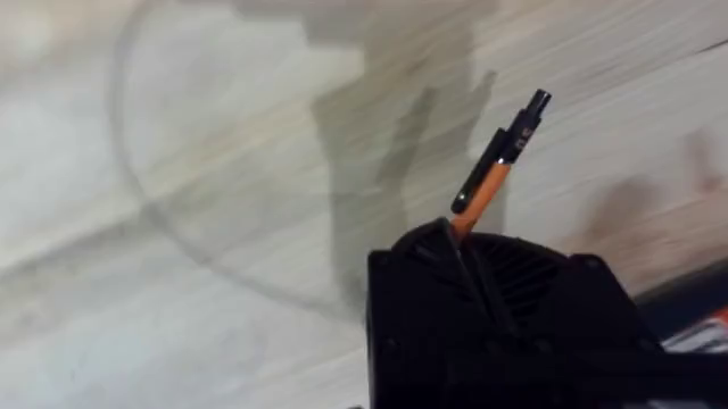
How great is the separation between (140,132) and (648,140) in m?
0.304

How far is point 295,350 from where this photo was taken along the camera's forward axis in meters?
0.285

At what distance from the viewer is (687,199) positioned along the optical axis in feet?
0.880

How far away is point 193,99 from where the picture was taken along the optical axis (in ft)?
0.765

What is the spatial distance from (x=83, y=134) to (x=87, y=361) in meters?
0.154

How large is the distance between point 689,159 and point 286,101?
25.2cm

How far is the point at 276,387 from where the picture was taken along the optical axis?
29.3 centimetres

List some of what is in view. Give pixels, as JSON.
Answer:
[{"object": "pen", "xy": [498, 168]}]

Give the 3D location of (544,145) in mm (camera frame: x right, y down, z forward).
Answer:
(112, -38, 252)

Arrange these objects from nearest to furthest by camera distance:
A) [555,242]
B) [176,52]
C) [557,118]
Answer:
[176,52], [557,118], [555,242]

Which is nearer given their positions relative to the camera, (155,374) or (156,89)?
(156,89)

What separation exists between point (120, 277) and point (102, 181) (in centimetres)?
6.3

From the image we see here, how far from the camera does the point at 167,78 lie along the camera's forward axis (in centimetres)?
22.9

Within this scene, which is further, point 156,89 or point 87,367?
point 87,367

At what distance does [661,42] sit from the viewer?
0.237 m

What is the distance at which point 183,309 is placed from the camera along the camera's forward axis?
271 millimetres

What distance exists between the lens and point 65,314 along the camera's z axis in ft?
0.880

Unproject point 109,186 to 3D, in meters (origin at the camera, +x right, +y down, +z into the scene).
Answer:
(-0.149, -0.013, 0.246)
